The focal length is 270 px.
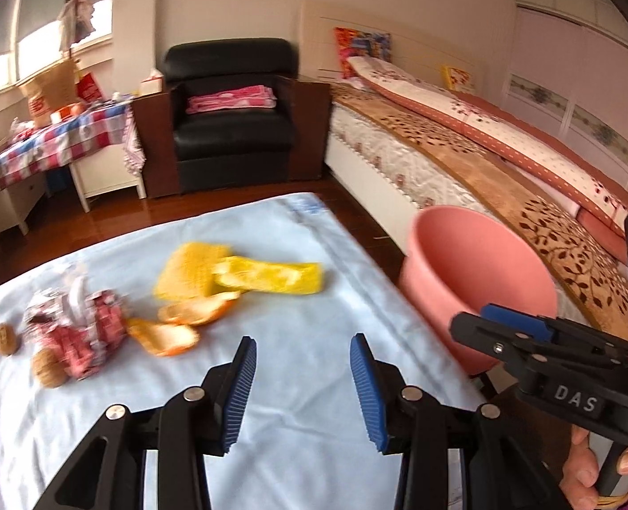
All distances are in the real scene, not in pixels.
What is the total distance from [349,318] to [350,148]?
3.505ft

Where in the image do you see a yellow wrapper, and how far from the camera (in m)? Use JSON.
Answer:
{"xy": [266, 274], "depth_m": 0.236}

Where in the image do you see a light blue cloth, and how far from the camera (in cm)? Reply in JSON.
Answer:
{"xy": [293, 424], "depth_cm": 16.8}

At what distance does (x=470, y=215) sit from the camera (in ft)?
1.179

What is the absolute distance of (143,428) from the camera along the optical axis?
5.8 centimetres

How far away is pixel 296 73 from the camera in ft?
4.894

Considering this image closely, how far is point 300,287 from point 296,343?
51mm

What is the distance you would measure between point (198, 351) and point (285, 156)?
4.022ft

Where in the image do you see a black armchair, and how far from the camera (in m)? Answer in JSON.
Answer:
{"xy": [230, 112], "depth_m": 1.158}

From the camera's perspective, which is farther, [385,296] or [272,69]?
[272,69]

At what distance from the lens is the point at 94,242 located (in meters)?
0.959

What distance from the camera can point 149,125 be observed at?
938 mm

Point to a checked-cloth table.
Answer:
(44, 148)

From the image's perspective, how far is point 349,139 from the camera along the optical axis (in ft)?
3.749

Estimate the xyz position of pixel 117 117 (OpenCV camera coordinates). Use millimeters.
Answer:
(-862, -639, 872)

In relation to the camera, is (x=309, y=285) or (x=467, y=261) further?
(x=467, y=261)

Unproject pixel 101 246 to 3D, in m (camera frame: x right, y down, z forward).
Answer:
(-0.249, -0.015, 0.251)

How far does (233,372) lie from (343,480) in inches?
5.24

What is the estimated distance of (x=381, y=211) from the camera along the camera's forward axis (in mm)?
1029

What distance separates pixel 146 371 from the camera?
177 millimetres

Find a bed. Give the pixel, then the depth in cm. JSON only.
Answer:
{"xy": [479, 157], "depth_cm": 68.3}

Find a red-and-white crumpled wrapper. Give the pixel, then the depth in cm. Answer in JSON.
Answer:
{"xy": [75, 330], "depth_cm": 15.8}

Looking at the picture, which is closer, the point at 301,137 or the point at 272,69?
the point at 301,137
